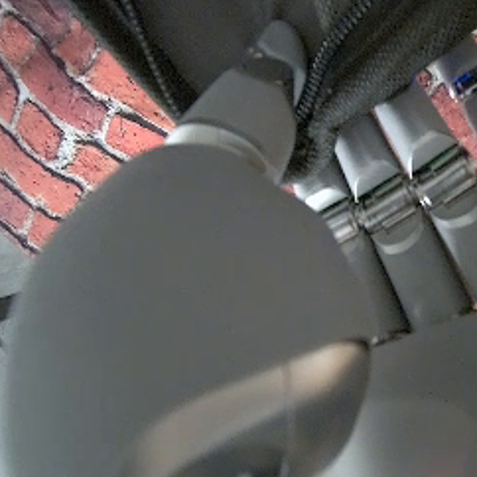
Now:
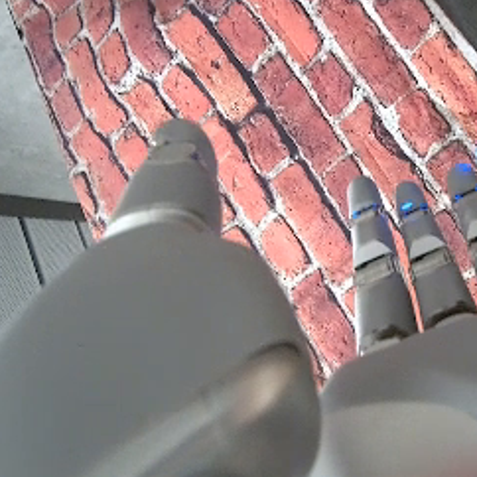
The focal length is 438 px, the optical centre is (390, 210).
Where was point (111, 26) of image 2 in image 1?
[19, 98]
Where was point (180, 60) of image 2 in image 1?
[117, 107]
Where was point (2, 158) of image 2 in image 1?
out of view
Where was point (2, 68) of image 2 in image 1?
out of view
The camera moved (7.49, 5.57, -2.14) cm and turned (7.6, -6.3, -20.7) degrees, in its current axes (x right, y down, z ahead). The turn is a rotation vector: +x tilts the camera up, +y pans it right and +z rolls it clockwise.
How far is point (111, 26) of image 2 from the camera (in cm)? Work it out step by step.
In image 1: (19, 98)
Lens distortion: small, but non-square pixels can throw off triangulation
Depth by eye: about 76.4 cm
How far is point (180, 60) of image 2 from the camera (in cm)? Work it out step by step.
In image 1: (117, 107)
Lens distortion: small, but non-square pixels can throw off triangulation
Depth by eye: about 70.9 cm
